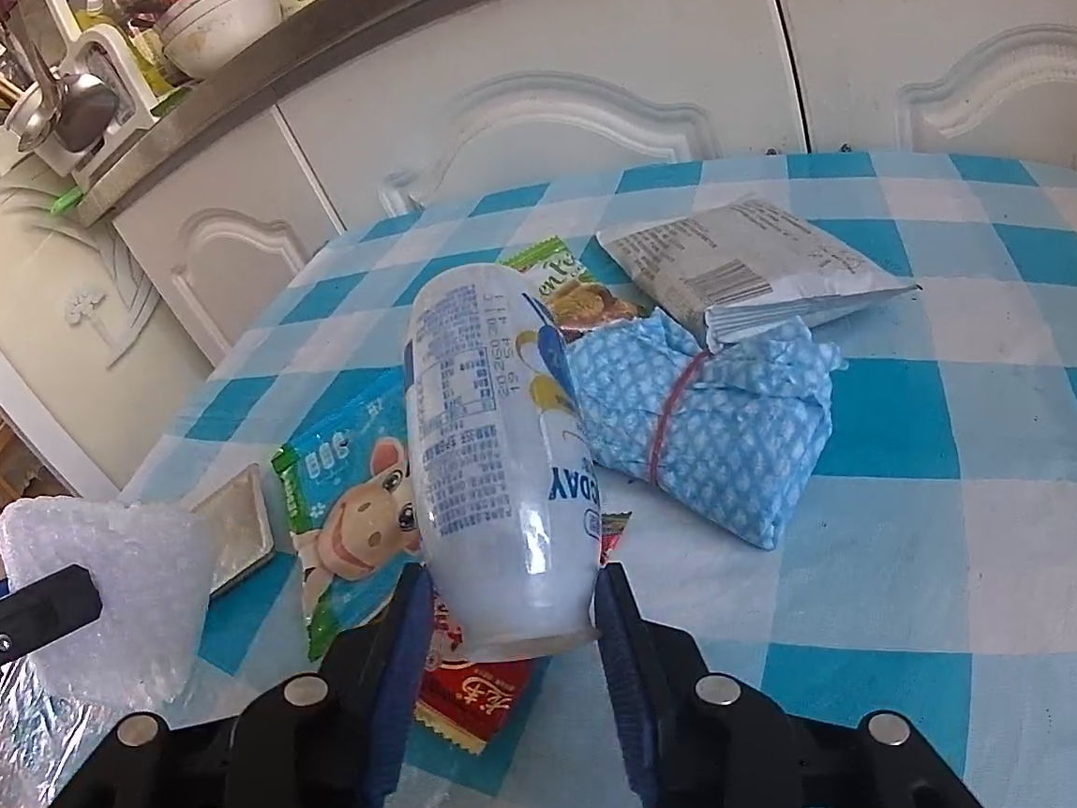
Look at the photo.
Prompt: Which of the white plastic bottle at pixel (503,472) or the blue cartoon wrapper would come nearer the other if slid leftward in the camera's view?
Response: The white plastic bottle.

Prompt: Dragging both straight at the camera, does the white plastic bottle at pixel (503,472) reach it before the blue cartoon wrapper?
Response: Yes.

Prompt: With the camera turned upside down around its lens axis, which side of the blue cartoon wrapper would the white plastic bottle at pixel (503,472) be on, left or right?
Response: Left.

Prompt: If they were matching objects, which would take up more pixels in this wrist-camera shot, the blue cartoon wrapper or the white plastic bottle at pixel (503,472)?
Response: The white plastic bottle.

